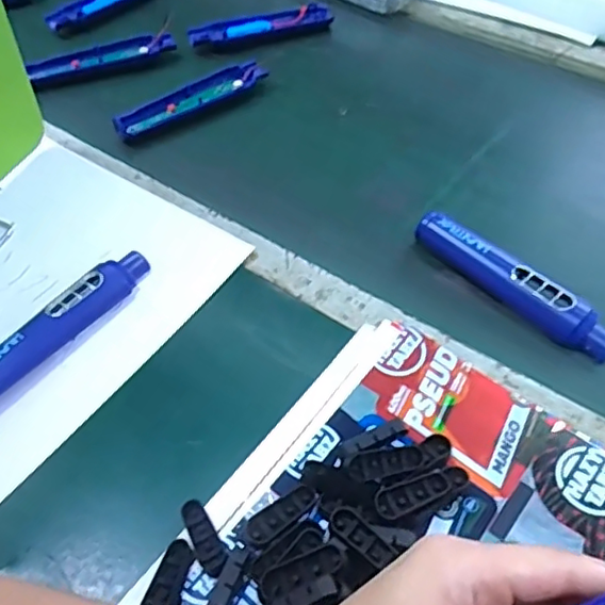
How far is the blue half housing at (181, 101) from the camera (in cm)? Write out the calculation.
Opposite edges: (117, 134), (263, 68)
Real size: about 16.6 cm
Size in pixels = sqrt((263 - 117)^2 + (134 - 68)^2) = 160 px
Focal length: about 640 px
Depth = focal length * real size / size in pixels = 640 * 16.6 / 160 = 66.4 cm
